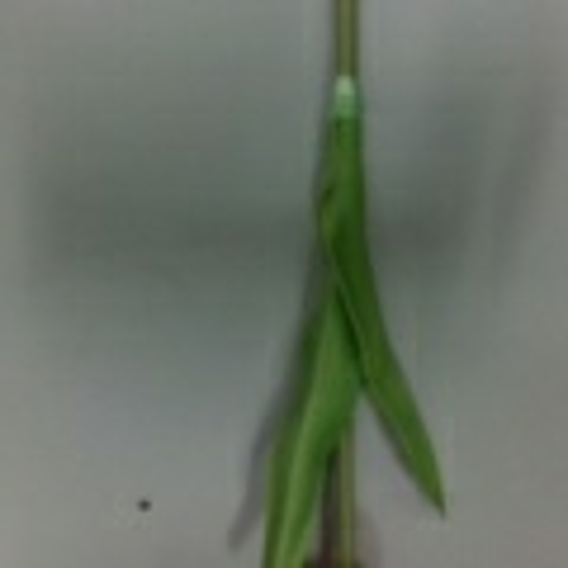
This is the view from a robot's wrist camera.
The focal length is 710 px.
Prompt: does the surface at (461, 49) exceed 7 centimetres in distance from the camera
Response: Yes

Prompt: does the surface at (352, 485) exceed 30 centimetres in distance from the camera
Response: No

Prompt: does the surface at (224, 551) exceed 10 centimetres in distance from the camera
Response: Yes

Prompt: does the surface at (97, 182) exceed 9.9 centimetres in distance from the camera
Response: Yes

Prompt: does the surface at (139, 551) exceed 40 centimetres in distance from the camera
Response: No

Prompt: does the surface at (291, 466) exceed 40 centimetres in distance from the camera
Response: No

